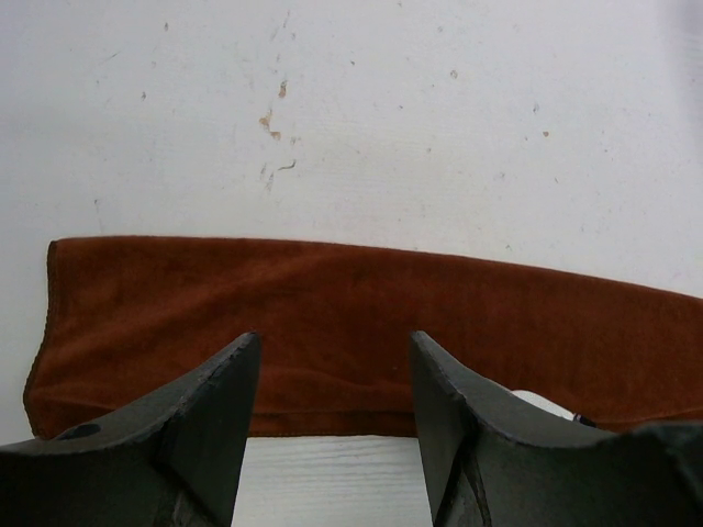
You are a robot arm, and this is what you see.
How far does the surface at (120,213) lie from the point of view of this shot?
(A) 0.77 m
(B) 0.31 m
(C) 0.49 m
B
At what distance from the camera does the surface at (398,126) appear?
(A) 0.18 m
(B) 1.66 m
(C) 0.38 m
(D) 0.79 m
C
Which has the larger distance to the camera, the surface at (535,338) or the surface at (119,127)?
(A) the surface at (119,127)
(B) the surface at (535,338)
B
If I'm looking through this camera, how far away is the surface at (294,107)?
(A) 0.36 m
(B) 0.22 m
A
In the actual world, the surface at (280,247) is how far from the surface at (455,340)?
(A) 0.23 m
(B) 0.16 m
B
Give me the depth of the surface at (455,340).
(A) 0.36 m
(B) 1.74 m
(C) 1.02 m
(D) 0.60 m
A
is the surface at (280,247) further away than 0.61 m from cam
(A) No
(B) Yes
A
